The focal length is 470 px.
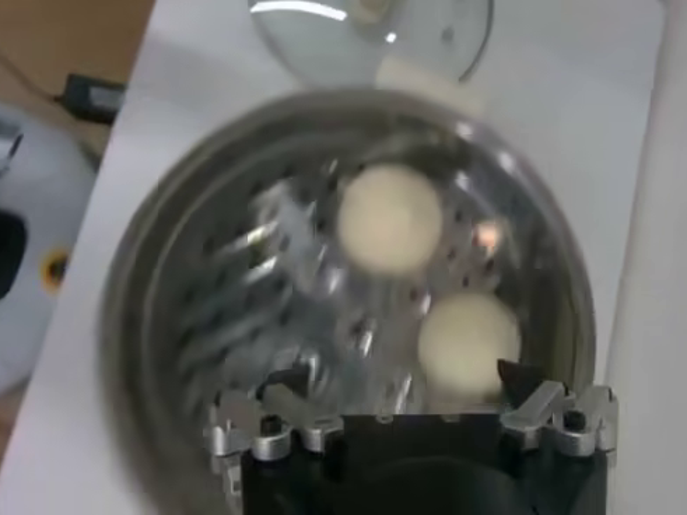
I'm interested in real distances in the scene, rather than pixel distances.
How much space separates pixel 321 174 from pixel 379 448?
228 millimetres

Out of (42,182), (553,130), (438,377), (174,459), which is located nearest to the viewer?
(174,459)

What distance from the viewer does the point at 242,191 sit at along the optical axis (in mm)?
331

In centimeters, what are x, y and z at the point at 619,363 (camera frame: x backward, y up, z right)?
(-51.8, -12.5, 32.7)

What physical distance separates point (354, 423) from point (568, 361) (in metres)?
0.190

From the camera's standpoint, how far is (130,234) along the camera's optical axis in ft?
0.831

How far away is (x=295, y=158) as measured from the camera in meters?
0.337

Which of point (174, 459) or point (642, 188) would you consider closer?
point (174, 459)

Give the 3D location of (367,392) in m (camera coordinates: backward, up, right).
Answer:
(-0.332, -0.097, 0.018)

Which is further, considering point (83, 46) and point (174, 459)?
point (83, 46)

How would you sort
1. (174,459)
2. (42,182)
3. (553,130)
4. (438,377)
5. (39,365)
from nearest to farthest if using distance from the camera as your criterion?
(174,459)
(438,377)
(39,365)
(553,130)
(42,182)

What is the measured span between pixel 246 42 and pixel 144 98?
4.71 inches

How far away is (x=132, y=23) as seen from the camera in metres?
1.188

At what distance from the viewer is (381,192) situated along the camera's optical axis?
12.13 inches

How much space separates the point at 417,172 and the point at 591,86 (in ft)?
1.205

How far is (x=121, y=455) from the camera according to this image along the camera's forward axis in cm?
24.0

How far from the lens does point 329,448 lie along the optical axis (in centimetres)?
15.0

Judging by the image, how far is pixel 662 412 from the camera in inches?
19.11

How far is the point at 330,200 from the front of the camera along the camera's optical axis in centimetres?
33.9

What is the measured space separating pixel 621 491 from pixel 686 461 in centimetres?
7.8

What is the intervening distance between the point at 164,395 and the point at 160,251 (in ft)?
0.302

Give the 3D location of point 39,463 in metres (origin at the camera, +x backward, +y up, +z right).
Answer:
(-0.439, -0.185, -0.271)
